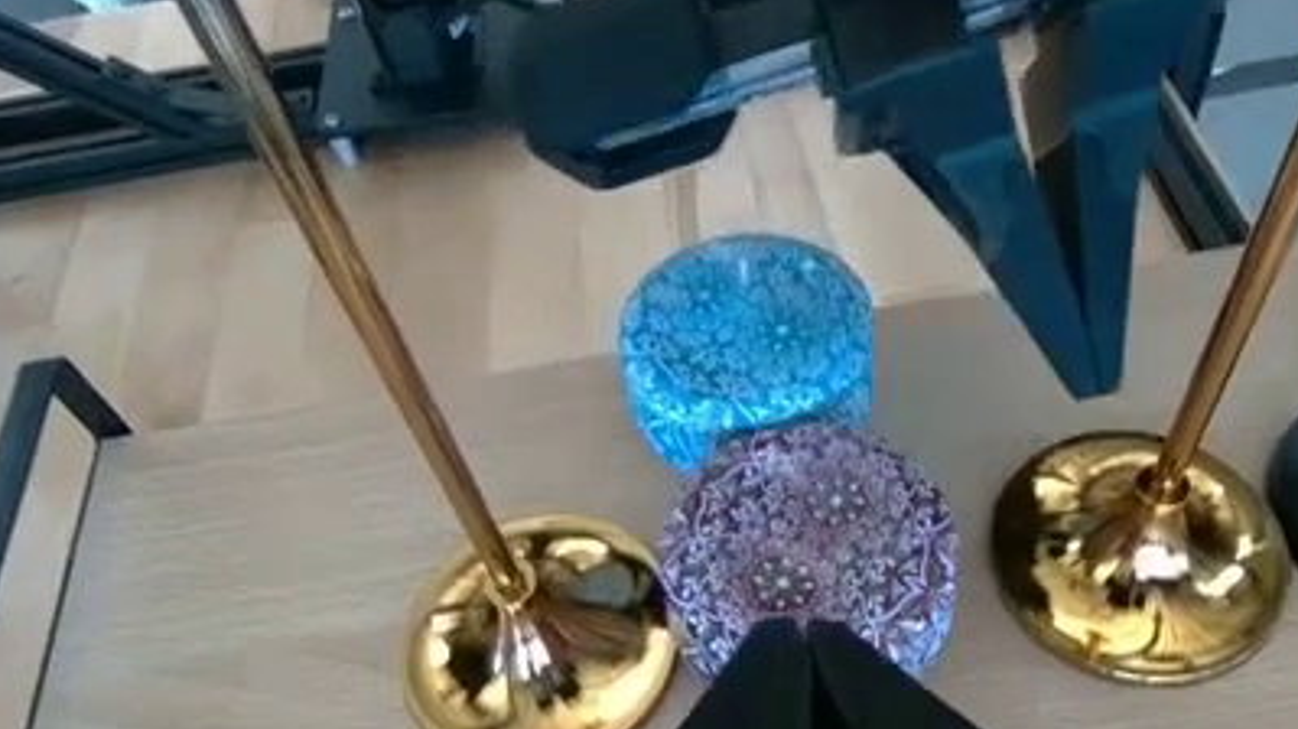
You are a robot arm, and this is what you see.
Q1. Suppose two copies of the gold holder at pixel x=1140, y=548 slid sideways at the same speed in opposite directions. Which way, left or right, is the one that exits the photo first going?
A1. Right.

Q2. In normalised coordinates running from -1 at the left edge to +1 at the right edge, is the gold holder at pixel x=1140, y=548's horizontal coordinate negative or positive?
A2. Positive.

